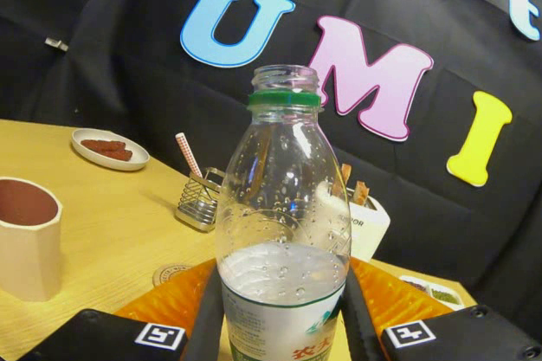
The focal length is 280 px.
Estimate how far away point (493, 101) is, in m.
0.662
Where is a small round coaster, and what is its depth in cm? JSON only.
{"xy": [170, 268], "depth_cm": 30.9}
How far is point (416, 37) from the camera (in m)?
0.711
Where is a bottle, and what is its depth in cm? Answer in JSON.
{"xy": [282, 219], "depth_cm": 9.9}
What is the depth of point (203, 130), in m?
0.800
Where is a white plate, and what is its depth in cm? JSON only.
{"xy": [82, 134], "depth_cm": 60.8}
